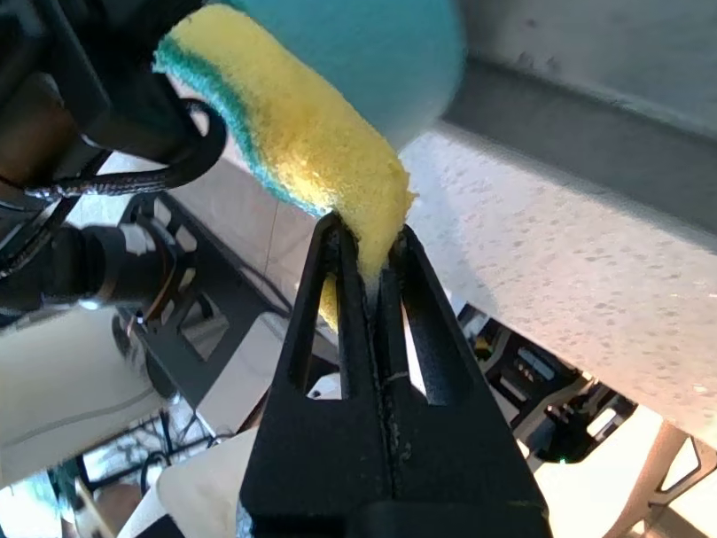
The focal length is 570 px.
(1) Which has the larger distance to the camera, the point at column 618, row 319 or the point at column 625, row 411?
Solution: The point at column 625, row 411.
(2) Which has the larger distance to the camera, the point at column 570, row 379 or the point at column 698, row 261?
Solution: The point at column 570, row 379.
(3) I need the actual distance from the point at column 625, row 411 to the point at column 618, row 319, not the on-screen one. (Unit: m)
Solution: 0.793m.
(4) Guess how far the point at column 619, row 341 is from the lens. (Unit: m)
Solution: 0.337m.
(5) Does the point at column 590, row 251 lie beyond 0.73m of the camera?
Solution: No.
(6) Camera distance of the point at column 641, row 282, in m?
Solution: 0.320m.
